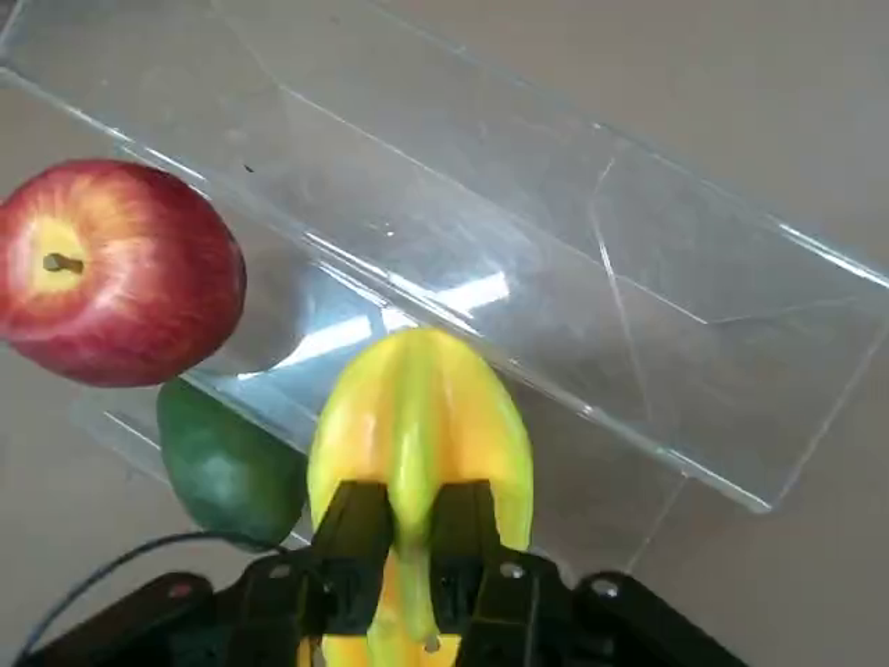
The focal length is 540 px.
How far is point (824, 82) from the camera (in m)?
0.29
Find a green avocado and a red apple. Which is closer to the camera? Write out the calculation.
Green avocado: pixel (239, 480), depth ~ 24.0 cm
Red apple: pixel (125, 278), depth ~ 16.1 cm
Depths: 16.1 < 24.0
Closer to the camera: red apple
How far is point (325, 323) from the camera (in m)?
0.32
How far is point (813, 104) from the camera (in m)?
0.29
